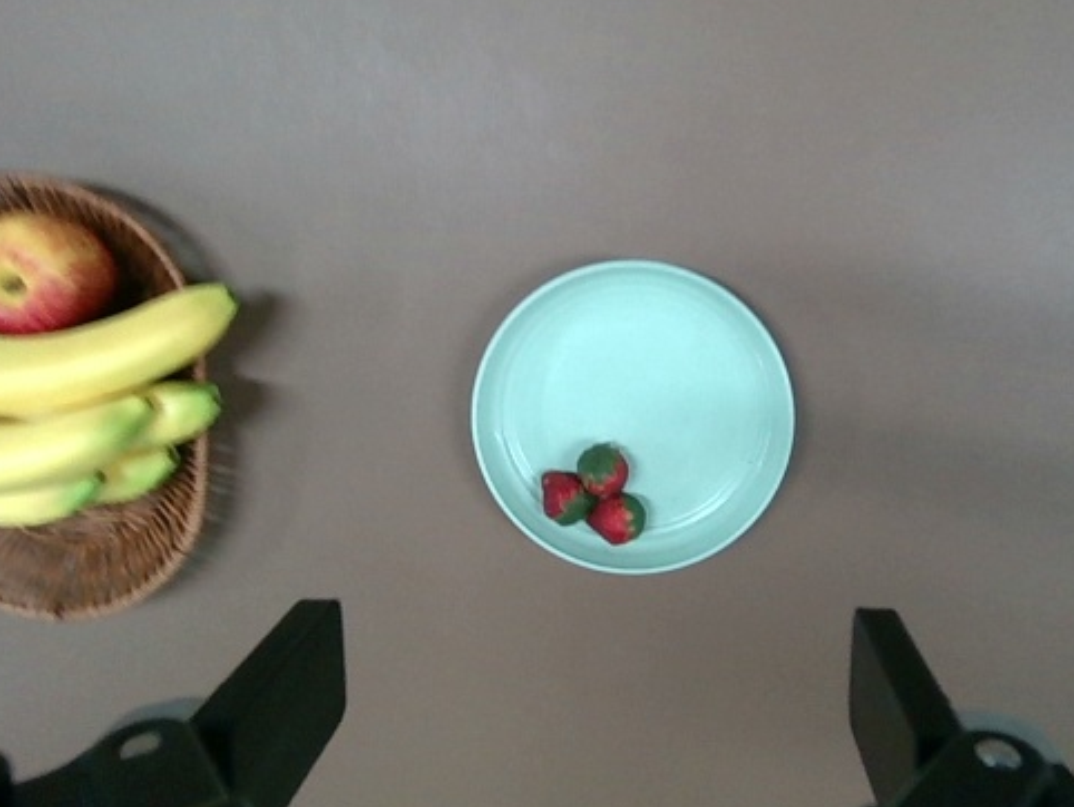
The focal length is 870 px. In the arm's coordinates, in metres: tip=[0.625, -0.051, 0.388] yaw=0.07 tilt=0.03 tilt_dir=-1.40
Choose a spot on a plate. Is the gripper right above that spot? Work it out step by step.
Plate: pixel (669, 355)
Spot straight below the gripper: (635, 354)
Error right in the picture ≈ 0.022 m
Error up in the picture ≈ -0.001 m
Picture right, in the arm's axes = (cos(yaw), sin(yaw)) = (cos(0.07), sin(0.07)) = (0.998, 0.070)
Picture up, in the arm's axes = (-sin(yaw), cos(yaw)) = (-0.070, 0.998)
Move = error right × picture right + error up × picture up = 0.022 × (0.998, 0.070) + (-0.001) × (-0.070, 0.998) = (0.022, 0.001) m
Goal = tip + move = (0.625, -0.051) + (0.022, 0.001) = (0.647, -0.050) m
Length of the move = √(0.022² + 0.001²) = 0.022 m
Lined up (within 0.02 m)? 0.022 ≥ 0.02, so no
